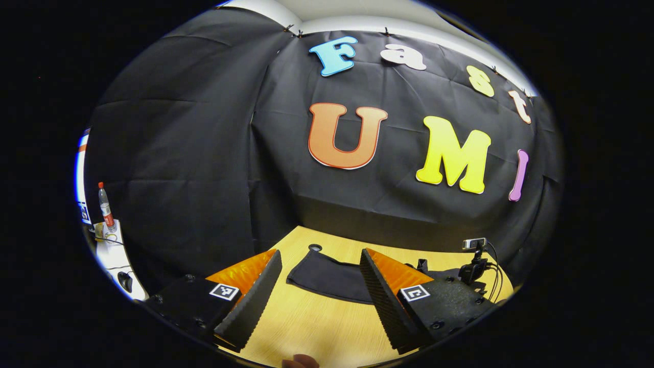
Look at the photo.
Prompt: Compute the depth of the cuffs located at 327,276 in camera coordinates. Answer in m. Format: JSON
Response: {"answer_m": 0.439}

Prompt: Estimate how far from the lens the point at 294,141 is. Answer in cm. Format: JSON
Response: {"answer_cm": 64.8}

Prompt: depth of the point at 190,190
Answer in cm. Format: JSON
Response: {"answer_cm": 50.5}

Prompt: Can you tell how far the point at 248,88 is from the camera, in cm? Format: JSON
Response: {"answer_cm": 57.3}

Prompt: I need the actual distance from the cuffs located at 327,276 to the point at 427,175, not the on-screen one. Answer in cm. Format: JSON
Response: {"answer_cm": 53.2}

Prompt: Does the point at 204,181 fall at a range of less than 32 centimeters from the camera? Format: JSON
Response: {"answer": false}

